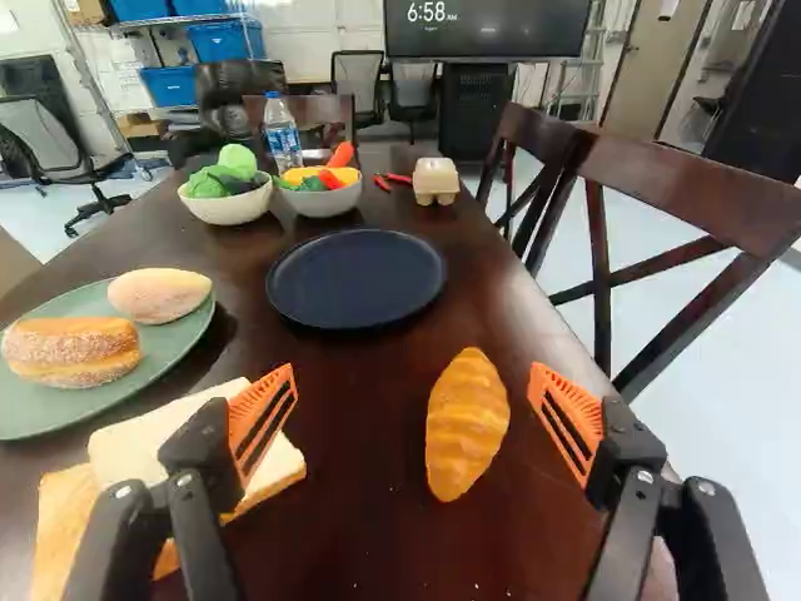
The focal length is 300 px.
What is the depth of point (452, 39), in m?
2.390
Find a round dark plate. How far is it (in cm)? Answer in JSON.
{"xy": [354, 278], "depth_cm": 43.6}
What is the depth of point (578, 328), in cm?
138.1
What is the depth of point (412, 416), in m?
0.274
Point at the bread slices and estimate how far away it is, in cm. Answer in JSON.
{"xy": [138, 447], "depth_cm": 20.8}
